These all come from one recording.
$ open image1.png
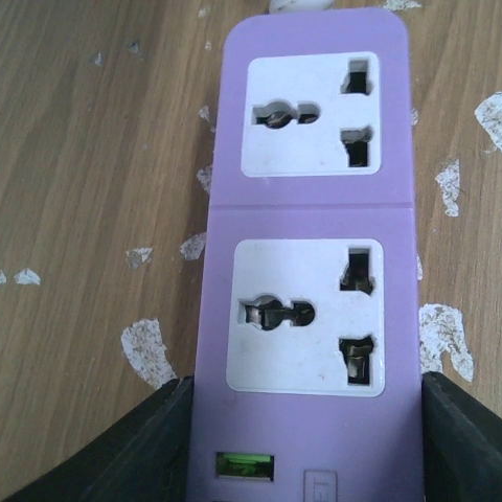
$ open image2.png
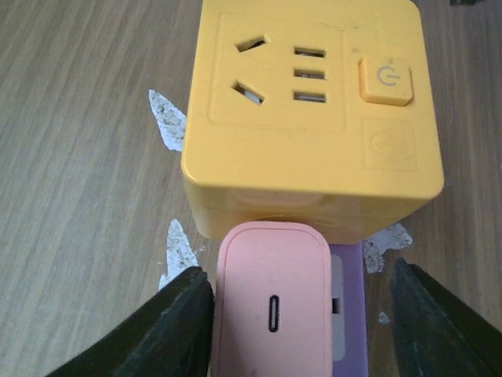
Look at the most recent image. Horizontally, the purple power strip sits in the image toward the right.
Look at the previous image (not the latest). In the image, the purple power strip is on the right.
